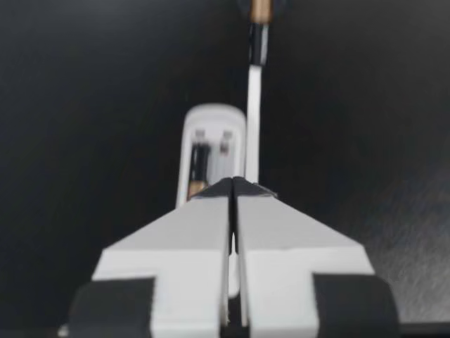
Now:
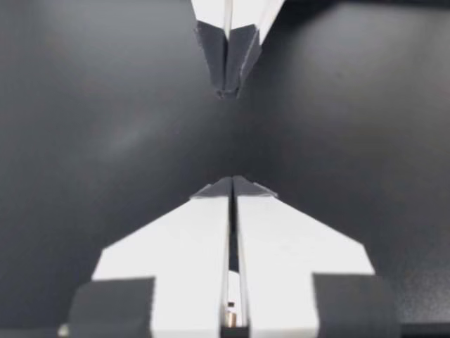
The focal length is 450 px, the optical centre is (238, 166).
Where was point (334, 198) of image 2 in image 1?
[331, 44]
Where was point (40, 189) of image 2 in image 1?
[32, 38]
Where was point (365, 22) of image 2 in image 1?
out of view
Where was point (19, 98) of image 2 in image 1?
out of view
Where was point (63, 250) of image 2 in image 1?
[59, 93]
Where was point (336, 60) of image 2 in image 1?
out of view
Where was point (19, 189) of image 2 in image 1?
[10, 38]
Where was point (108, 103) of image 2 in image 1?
out of view
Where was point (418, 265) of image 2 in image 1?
[412, 104]
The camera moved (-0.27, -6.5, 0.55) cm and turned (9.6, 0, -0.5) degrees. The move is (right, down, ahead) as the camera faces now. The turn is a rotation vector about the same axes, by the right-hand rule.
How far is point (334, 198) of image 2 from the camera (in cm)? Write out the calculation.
Match in image 1: (331, 44)
Lens distortion: small
Corrected for the turn = (331, 44) rotated by (-9.6, 0, 0.5) degrees = (329, 123)
Shift in y = 123 - 198 = -75 px
Pixels from centre = 123 - 166 = -43 px
Depth = (focal length × move down - pixels from centre × move ahead) / shift = (450 × (-6.5) - (-43) × 0.55) / (-75) = (-2925 - (-23.65)) / (-75) = -2901.35 / (-75) = 38.7 cm
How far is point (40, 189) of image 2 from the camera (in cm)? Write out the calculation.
Match in image 1: (32, 38)
Lens distortion: small
Corrected for the turn = (32, 38) rotated by (-9.6, 0, 0.5) degrees = (39, 115)
Shift in y = 115 - 189 = -74 px
Pixels from centre = 115 - 166 = -51 px
Depth = (focal length × move down - pixels from centre × move ahead) / shift = (450 × (-6.5) - (-51) × 0.55) / (-74) = (-2925 - (-28.05)) / (-74) = -2896.95 / (-74) = 39.1 cm
